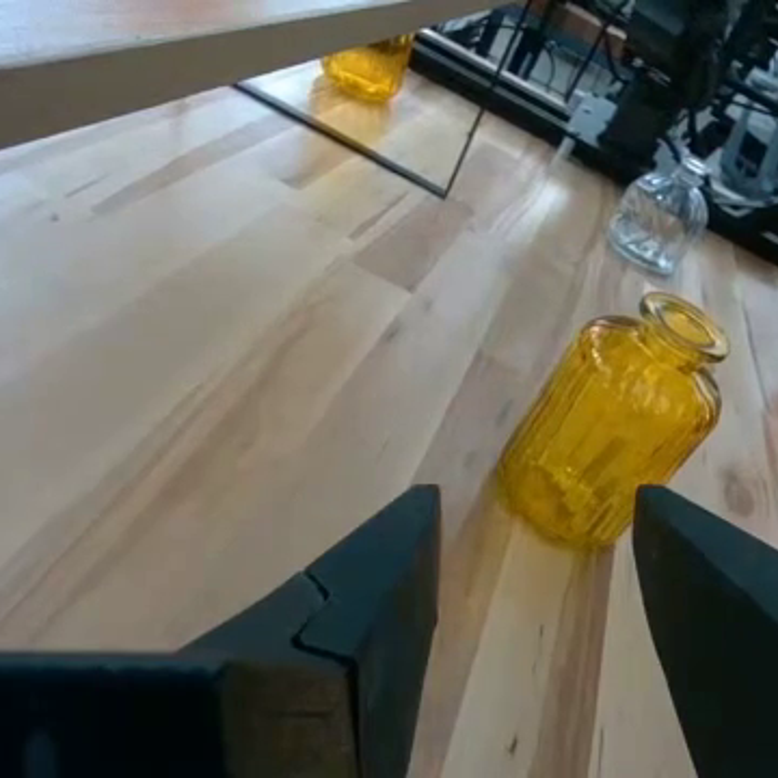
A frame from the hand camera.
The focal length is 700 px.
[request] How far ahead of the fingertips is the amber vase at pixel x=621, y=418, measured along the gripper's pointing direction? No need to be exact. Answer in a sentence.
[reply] To be level with the amber vase at pixel x=621, y=418, the gripper must still advance 5 in.
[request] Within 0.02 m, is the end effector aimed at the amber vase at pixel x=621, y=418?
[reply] no
